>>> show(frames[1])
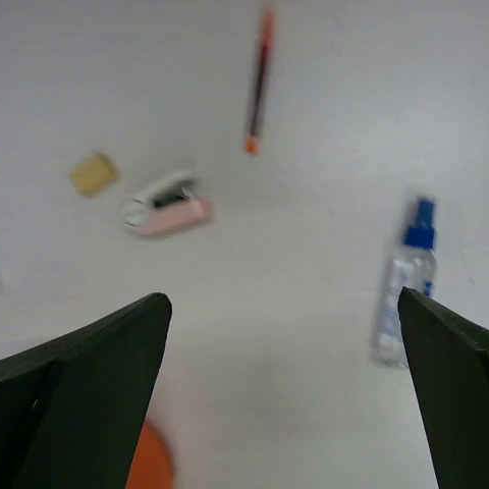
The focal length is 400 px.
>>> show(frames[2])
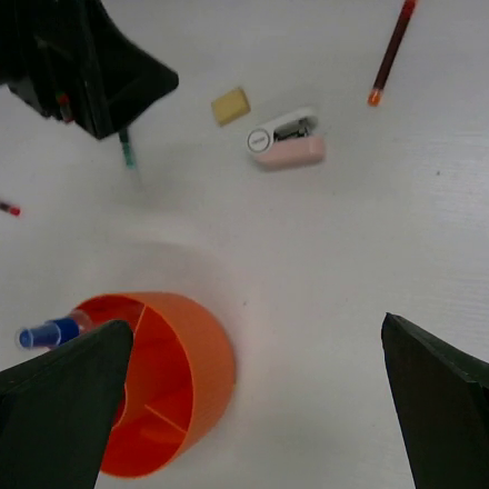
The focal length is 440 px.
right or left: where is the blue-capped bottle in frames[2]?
left
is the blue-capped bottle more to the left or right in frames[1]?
right
